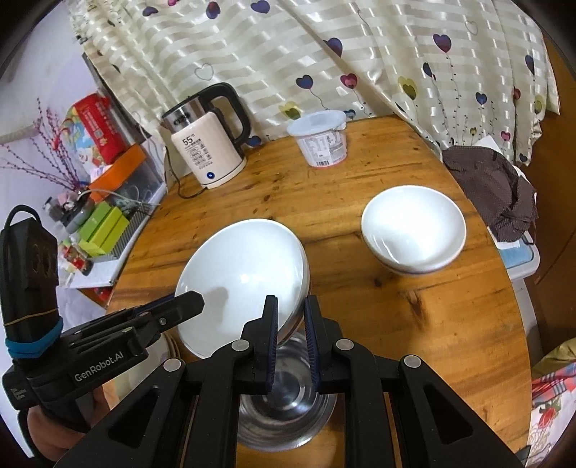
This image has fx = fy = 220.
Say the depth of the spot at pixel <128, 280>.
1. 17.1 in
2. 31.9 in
1.

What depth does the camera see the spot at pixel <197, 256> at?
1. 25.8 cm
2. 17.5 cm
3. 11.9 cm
2.

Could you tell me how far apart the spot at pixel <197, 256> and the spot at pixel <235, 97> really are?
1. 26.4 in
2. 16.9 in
2.

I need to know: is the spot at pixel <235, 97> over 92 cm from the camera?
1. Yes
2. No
2.

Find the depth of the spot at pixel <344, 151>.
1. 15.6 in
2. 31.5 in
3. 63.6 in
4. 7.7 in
1.

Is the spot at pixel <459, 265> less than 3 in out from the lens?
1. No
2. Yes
1.

